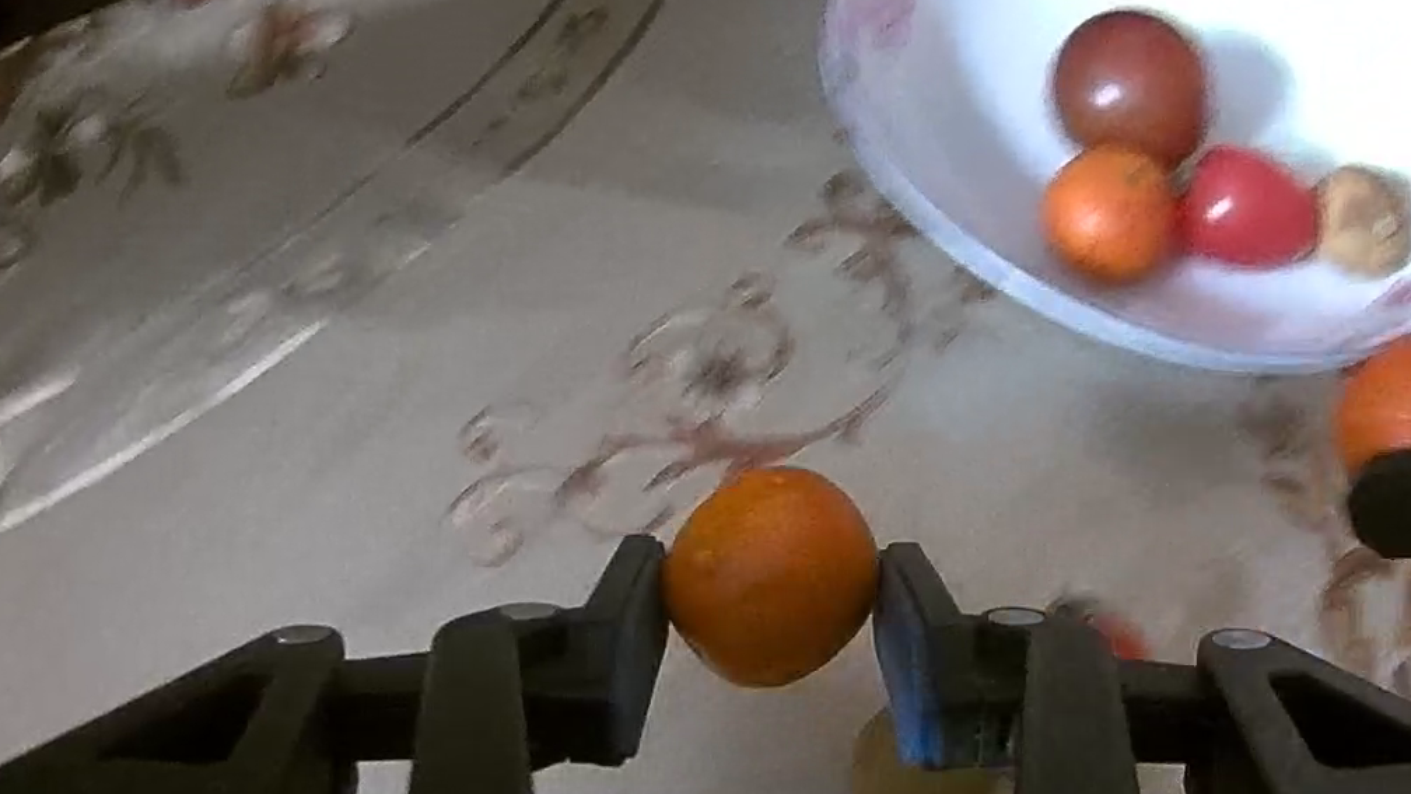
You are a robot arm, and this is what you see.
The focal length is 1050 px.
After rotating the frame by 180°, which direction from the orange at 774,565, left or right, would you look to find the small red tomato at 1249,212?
left
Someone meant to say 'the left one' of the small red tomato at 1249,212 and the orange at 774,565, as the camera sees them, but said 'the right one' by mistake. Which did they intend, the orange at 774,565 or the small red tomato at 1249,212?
the orange
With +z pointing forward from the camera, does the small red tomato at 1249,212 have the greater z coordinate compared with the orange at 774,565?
yes
